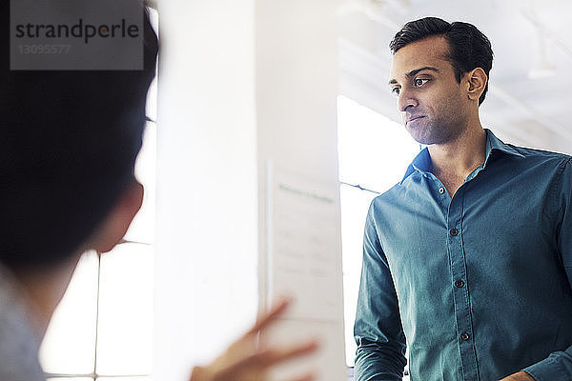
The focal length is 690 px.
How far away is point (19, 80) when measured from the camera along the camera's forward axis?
40cm

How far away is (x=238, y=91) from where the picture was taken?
7.63 feet

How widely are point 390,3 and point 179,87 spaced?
54.9 inches

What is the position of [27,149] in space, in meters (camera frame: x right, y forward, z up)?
(-0.15, 0.39, 0.02)

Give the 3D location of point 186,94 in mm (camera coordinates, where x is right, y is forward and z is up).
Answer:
(-347, 2387, 334)

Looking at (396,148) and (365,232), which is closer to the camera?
(365,232)

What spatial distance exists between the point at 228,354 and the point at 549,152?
1.36m

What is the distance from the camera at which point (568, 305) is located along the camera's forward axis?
1.43 metres

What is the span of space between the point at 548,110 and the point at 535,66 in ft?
4.77

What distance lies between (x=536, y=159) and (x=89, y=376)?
1.47 m

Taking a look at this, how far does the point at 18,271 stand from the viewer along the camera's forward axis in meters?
0.39

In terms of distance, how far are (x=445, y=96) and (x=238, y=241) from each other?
87cm

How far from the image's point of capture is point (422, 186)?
5.52 feet

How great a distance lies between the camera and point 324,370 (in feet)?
8.10

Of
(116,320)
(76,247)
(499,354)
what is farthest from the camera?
(116,320)

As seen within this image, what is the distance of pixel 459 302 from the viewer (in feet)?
4.98

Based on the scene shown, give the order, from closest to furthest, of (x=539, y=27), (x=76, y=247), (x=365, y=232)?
(x=76, y=247) < (x=365, y=232) < (x=539, y=27)

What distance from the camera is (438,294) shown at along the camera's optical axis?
5.08ft

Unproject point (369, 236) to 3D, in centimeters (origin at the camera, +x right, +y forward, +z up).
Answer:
(21, 175, -12)

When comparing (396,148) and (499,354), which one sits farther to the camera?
(396,148)

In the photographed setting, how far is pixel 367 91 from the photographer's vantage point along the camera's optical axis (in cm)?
409

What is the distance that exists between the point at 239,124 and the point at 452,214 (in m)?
0.94

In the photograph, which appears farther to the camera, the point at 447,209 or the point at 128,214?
the point at 447,209
